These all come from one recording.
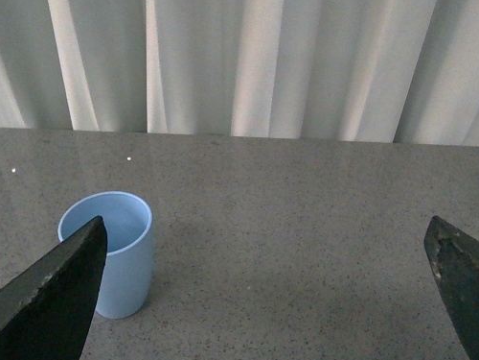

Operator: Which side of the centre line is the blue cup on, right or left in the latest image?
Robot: Left.
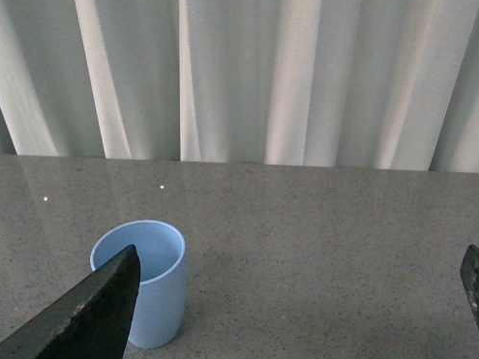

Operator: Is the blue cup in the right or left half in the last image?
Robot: Left.
